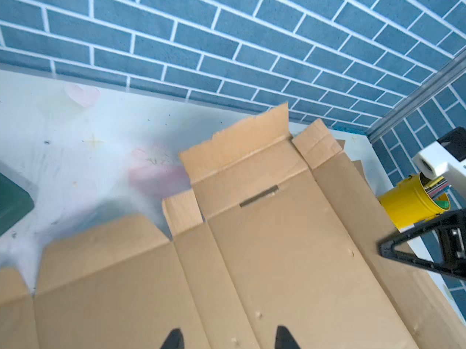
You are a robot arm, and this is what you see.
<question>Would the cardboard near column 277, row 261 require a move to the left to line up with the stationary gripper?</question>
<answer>yes</answer>
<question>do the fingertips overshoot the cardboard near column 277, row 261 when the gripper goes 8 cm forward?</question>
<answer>no</answer>
